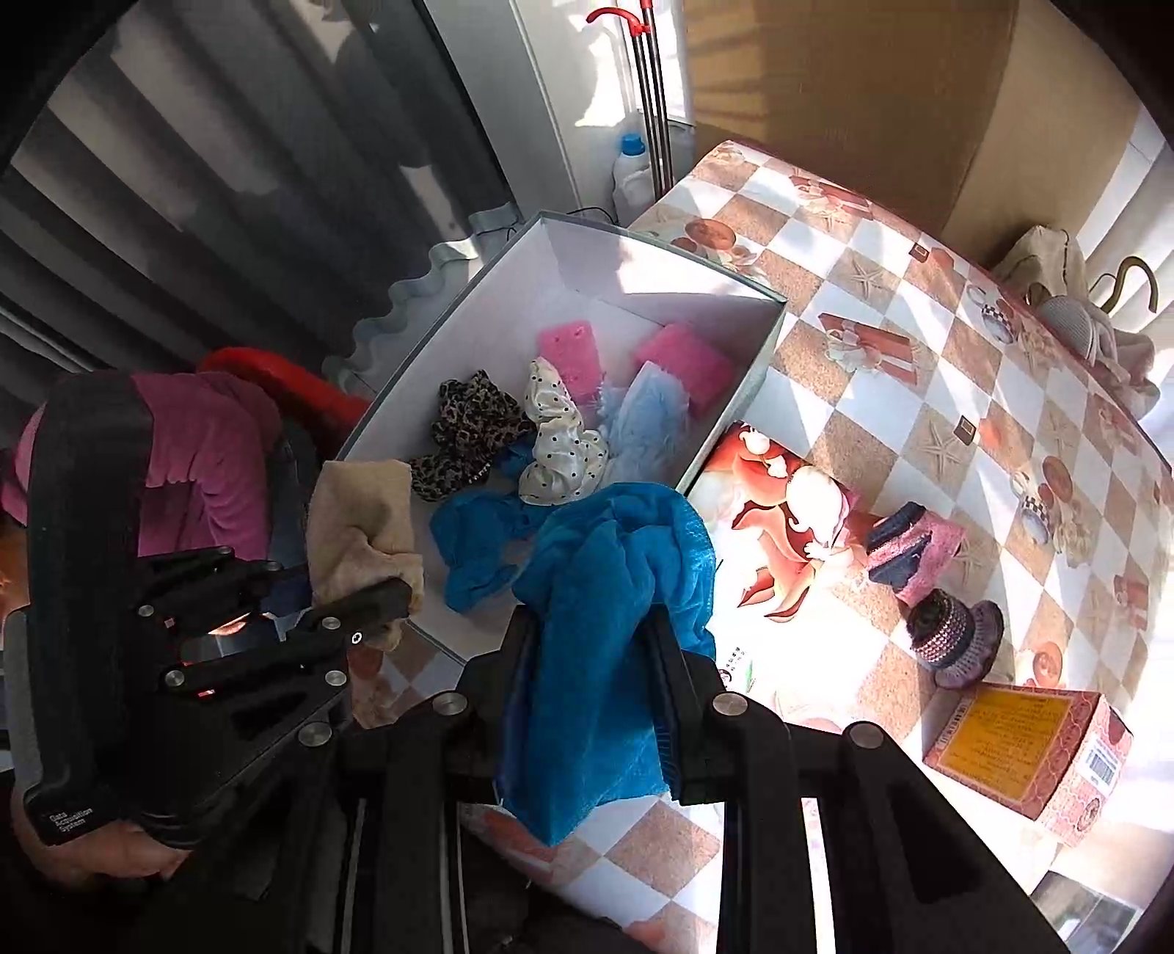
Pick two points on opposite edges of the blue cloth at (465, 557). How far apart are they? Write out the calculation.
Physical size ~ 8.5 cm
Opposite edges: (444, 595), (503, 494)
Apparent size = sqrt((503 - 444)**2 + (595 - 494)**2) = 117 px
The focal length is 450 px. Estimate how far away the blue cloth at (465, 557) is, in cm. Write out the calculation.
Distance = focal length * physical size / apparent size = 450 * 8.5 / 117 = 32.7 cm
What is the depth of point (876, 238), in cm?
34.5
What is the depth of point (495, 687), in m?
0.085
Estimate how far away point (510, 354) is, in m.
0.379
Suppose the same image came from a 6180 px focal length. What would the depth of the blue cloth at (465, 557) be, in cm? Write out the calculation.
Distance = focal length * physical size / apparent size = 6180 * 8.5 / 117 = 449.0 cm
